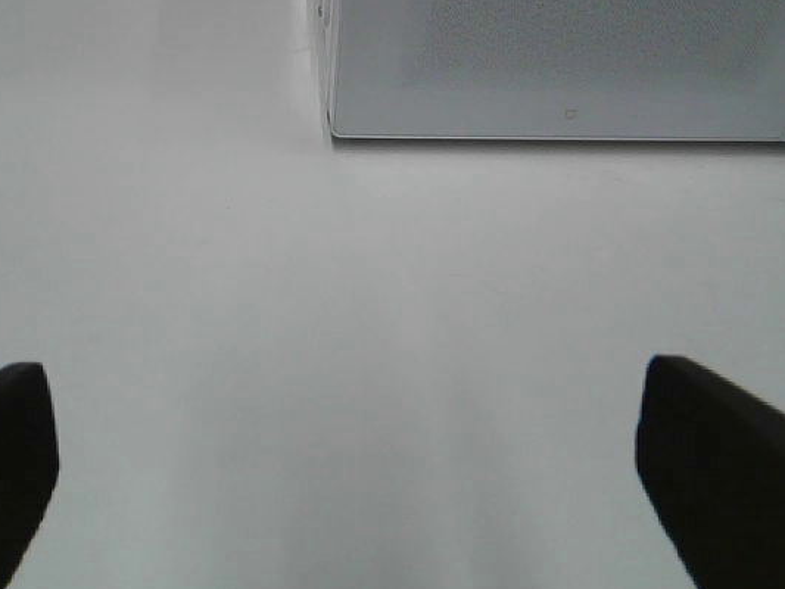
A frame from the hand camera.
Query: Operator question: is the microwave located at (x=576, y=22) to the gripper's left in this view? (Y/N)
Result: N.
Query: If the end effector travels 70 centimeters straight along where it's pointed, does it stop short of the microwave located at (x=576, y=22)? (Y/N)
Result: N.
